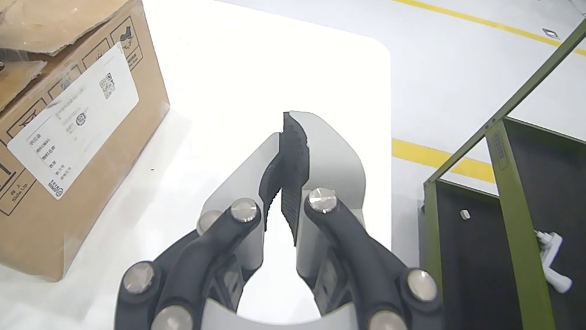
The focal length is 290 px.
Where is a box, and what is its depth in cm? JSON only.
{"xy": [31, 221], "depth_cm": 21.4}
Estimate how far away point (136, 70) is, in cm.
29.5
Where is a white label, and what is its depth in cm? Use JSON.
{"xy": [57, 144], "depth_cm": 22.3}
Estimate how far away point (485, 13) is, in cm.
215.8
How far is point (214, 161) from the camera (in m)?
0.362
